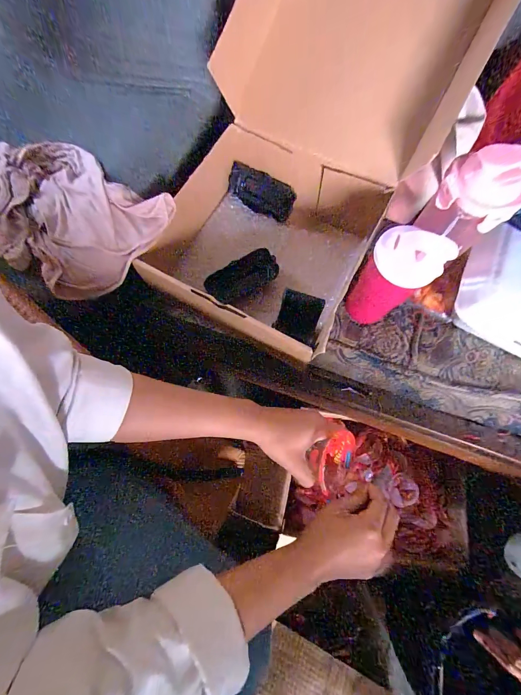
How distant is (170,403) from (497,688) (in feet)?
2.366

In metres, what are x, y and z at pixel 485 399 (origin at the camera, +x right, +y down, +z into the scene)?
(0.319, 0.077, 0.424)

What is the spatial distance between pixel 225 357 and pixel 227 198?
264 millimetres

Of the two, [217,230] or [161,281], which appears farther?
[217,230]

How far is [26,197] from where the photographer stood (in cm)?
38.3

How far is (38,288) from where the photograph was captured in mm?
357

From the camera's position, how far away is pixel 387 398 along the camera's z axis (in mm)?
468

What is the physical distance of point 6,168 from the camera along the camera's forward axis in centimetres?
39.0

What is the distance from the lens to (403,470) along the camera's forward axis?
1.894 ft

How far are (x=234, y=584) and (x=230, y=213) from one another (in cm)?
50.3

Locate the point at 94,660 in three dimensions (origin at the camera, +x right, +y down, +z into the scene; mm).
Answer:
(-120, 227, 199)

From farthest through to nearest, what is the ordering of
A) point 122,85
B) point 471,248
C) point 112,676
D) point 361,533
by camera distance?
point 122,85
point 471,248
point 361,533
point 112,676

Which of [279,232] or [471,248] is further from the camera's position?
[279,232]

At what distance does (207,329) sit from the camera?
0.427 m

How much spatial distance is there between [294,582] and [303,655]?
39.9cm

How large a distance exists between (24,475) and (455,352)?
518mm

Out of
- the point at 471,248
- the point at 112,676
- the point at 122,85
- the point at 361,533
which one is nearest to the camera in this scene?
the point at 112,676

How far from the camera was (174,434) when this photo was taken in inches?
11.88

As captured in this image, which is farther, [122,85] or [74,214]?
[122,85]

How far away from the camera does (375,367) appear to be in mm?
451

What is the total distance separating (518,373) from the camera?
43.4 centimetres

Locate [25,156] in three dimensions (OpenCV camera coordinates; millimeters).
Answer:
(-311, -248, 411)

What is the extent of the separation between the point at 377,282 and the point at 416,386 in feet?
0.545
